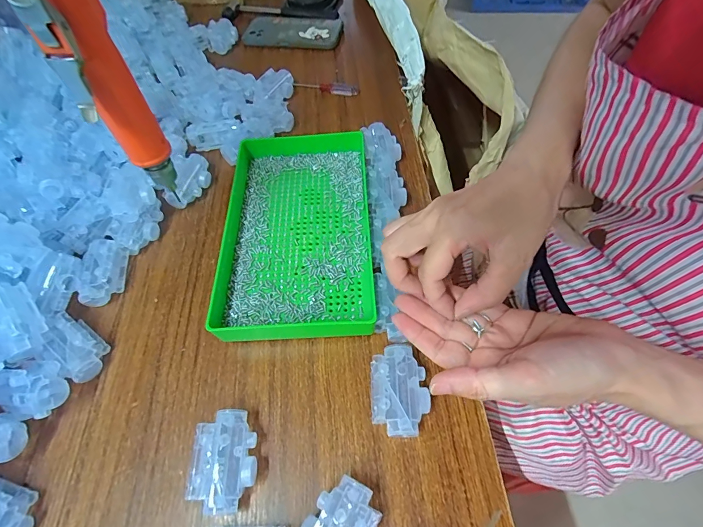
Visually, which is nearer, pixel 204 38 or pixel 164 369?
pixel 164 369

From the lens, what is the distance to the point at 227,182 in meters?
0.463

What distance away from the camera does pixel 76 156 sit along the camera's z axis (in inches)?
16.52

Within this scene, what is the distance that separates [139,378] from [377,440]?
0.221m

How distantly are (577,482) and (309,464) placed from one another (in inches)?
11.86

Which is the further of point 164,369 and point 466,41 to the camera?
point 466,41

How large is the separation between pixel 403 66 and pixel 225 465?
51.7 cm

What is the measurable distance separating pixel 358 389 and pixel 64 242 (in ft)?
1.125

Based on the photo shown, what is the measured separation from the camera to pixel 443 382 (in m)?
0.234

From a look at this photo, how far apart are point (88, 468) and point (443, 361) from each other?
0.967 ft

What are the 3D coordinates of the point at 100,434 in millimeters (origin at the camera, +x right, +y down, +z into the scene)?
(-211, 144, 308)

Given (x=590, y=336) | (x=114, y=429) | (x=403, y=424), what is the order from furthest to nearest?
1. (x=114, y=429)
2. (x=403, y=424)
3. (x=590, y=336)

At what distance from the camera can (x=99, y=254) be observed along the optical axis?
0.373 meters

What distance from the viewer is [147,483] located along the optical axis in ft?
0.949

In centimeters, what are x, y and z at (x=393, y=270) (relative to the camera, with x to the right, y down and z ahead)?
(3.1, 0.5, 26.7)

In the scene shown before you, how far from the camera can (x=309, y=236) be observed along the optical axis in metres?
0.391

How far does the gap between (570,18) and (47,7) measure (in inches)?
86.76

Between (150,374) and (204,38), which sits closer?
(150,374)

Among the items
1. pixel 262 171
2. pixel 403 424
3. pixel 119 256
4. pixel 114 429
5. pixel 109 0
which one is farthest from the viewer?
pixel 109 0

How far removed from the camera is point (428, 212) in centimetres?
25.8

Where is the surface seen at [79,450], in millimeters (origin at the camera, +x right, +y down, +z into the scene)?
(-224, 154, 301)

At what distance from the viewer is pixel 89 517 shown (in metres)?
0.278

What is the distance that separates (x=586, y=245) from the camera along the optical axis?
314 millimetres
